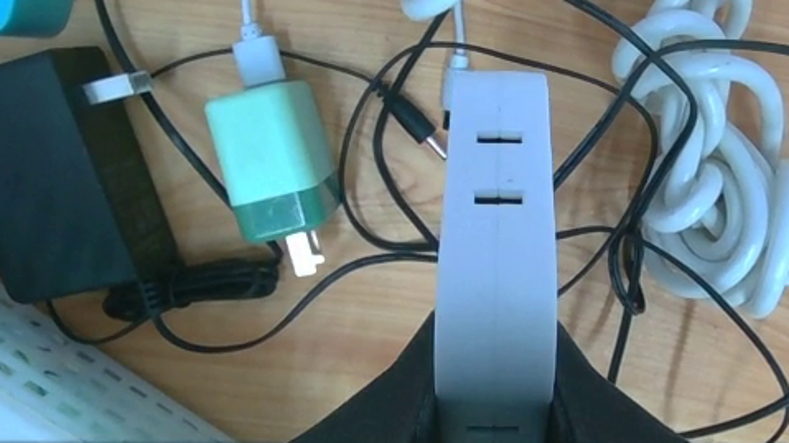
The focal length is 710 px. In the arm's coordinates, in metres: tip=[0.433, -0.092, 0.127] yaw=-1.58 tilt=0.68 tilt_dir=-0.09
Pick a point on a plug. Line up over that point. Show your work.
Plug: at (262, 121)
Where the gripper would land: (496, 316)
Offset right in the image ≈ -0.065 m
Offset up in the image ≈ 0.036 m
Image right, in the arm's axes = (cos(yaw), sin(yaw)) = (cos(-1.58), sin(-1.58)) = (-0.009, -1.000)
Image up, in the arm's axes = (-sin(yaw), cos(yaw)) = (1.000, -0.009)
Move = offset right * image right + offset up * image up = -0.065 * (-0.009, -1.000) + 0.036 * (1.000, -0.009) = (0.037, 0.065) m
Goal = tip + move = (0.433, -0.092) + (0.037, 0.065) = (0.470, -0.027) m
Length of the move = sqrt(0.037^2 + 0.065^2) = 0.075 m
Lined up to begin with (within 0.02 m)? 0.075 >= 0.02, so no
